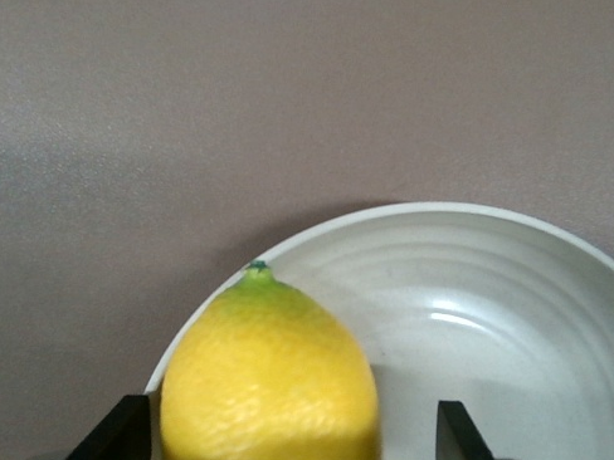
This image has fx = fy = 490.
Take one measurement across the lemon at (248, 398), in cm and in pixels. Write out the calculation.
True size ≈ 5.4 cm
Edge pixels: (161, 398), (376, 398)
Apparent size = 376 − 161 = 215 px
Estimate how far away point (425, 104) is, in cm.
17.4
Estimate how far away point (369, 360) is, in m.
0.170
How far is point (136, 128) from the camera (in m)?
0.169
